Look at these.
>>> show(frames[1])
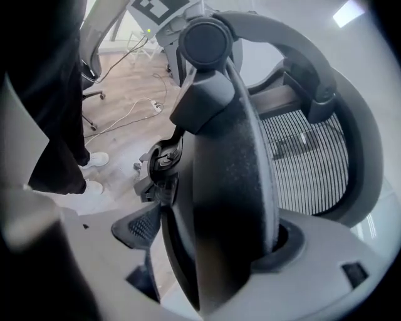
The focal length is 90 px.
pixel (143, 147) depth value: 925 mm
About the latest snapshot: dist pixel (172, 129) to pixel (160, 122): 183 mm
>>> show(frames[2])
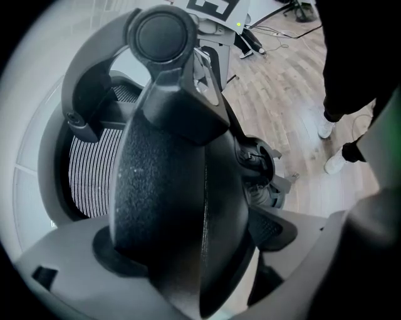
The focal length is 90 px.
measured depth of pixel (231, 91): 1417 mm
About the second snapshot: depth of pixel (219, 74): 141 mm
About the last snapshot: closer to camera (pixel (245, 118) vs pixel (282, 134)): pixel (282, 134)
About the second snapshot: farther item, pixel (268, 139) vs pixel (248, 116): pixel (248, 116)
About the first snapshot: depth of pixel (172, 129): 1212 mm
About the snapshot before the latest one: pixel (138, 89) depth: 986 mm
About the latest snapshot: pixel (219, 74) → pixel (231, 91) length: 1731 mm
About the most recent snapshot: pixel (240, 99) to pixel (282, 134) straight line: 872 mm
